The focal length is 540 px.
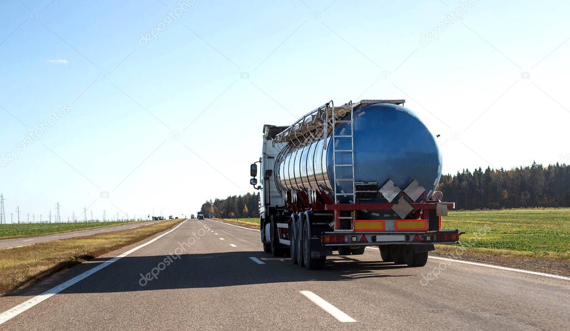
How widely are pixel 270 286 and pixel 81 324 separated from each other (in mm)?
3604

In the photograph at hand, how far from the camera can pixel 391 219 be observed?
11266 millimetres

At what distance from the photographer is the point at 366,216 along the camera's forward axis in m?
11.3

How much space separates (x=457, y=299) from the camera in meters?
7.26

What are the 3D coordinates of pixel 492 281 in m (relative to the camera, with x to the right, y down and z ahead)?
(3.55, 1.98, 9.22)

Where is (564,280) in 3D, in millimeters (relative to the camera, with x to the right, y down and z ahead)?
(4780, 1959, 9227)

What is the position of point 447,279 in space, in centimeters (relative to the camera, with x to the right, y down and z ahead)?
(285, 200, 947)

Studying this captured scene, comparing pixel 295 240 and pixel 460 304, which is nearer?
pixel 460 304

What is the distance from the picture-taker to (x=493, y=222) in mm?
48625

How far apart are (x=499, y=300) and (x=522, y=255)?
26.1 feet

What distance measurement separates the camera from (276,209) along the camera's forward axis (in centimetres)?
1786

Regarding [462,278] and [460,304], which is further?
[462,278]

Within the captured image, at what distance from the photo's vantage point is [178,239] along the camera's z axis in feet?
93.8

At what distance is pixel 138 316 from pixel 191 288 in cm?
246

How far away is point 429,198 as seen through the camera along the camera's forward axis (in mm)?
11672

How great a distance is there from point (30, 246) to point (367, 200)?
53.3 ft

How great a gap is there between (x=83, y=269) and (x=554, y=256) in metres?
11.7

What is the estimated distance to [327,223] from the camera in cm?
1199

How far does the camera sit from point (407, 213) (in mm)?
11305

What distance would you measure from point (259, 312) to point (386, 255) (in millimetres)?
7852

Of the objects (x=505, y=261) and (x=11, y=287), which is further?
(x=505, y=261)

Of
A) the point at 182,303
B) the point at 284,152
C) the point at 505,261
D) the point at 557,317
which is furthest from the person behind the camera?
the point at 284,152

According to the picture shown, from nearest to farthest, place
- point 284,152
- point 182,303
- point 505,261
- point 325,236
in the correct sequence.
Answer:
1. point 182,303
2. point 325,236
3. point 505,261
4. point 284,152
